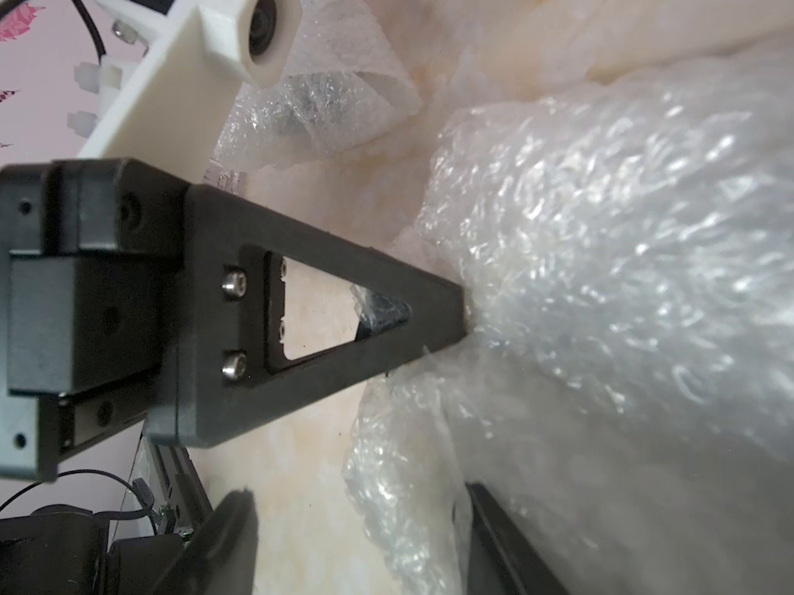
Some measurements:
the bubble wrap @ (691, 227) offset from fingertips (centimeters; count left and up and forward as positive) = (-5.3, +6.6, +0.0)
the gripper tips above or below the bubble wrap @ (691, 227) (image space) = below
